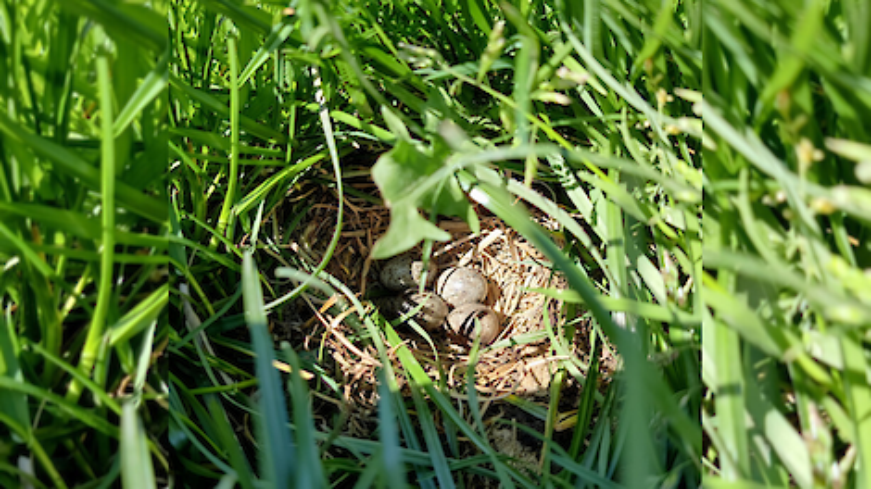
### Longest visible extent of the speckled egg seen at column 427, row 308 (centimetres)?
2.5cm.

### Estimate depth: the speckled egg seen at column 427, row 308. Answer in centimetres.
29.7cm from the camera.

### Tell me how far into the scene the bird nest sits, measured from the camera. Answer in centimetres.
It's about 29.0cm away.

### Tell me the distance from the viewpoint to the pale brown egg seen at column 475, row 323. Answer in centimetres.
It's roughly 29.9cm from the lens.

### The pale brown egg seen at column 475, row 323: how wide (centimetres)?
About 1.5cm.

### What length does the bird nest have (centimetres)?
I make the bird nest about 12.8cm.

